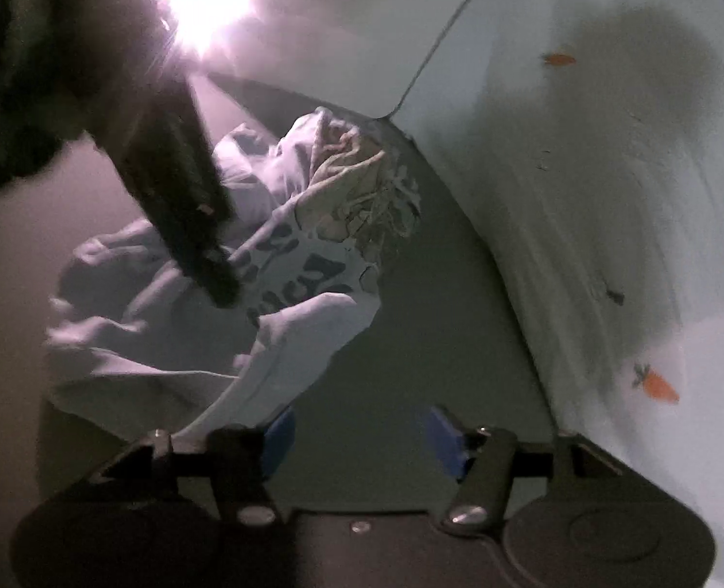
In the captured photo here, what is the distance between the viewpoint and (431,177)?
53.7 centimetres

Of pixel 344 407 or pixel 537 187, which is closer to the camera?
pixel 344 407

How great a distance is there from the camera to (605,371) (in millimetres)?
392

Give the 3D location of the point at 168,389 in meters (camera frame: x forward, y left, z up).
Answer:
(0.149, 0.092, -0.044)

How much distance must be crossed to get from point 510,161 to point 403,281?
14.01 inches

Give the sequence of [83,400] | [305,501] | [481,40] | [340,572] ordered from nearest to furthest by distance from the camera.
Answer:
1. [340,572]
2. [83,400]
3. [305,501]
4. [481,40]

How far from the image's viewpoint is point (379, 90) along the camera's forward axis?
69.9 centimetres

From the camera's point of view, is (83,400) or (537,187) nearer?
(83,400)

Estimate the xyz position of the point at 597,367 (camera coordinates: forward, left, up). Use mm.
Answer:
(401, -316, -92)

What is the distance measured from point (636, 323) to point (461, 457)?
433mm

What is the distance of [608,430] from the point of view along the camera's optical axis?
0.377 meters

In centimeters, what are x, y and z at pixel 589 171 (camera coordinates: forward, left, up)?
(42.8, -33.0, 18.6)

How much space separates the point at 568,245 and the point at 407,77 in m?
0.513

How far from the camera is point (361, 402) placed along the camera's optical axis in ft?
0.775

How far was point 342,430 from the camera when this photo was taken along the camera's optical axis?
21.7cm

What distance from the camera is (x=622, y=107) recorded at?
0.376 metres

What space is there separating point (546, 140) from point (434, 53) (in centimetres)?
35.5

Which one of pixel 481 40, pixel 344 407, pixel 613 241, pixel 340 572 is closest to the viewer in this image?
pixel 340 572

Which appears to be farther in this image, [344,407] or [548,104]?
[548,104]

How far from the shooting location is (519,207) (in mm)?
522

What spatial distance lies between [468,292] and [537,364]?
0.124m

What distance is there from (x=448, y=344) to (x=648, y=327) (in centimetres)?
29.0

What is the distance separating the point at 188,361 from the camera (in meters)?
0.170
